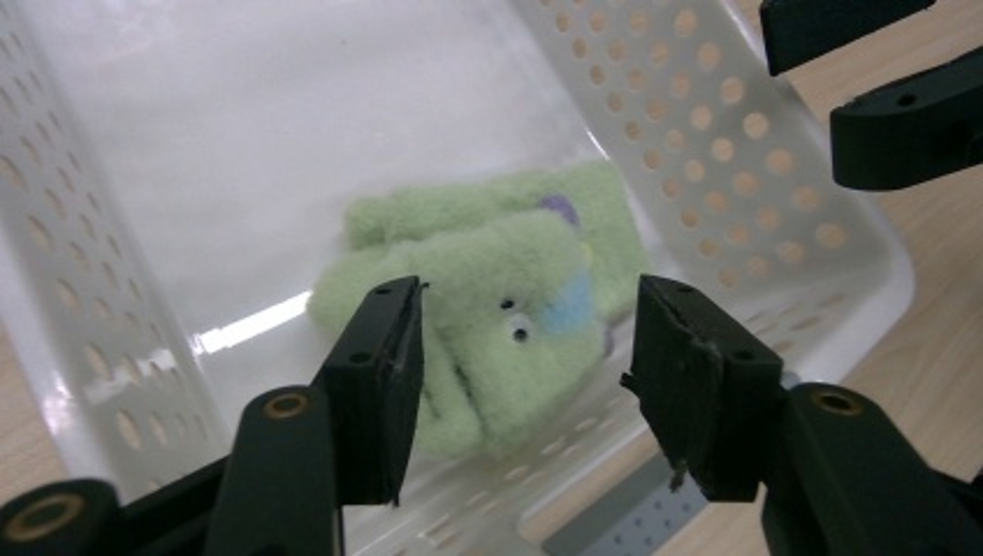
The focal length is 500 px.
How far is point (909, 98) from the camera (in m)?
0.10
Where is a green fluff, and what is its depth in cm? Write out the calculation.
Location: (504, 267)
Edges: (412, 237), (556, 409)
Size in the image = sqrt((556 - 412)^2 + (409 - 237)^2) = 224 px
Physical size: about 6.7 cm
Distance = focal length * physical size / size in the image = 500 * 6.7 / 224 = 15.0 cm
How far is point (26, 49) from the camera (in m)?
0.17
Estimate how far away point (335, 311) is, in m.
0.15
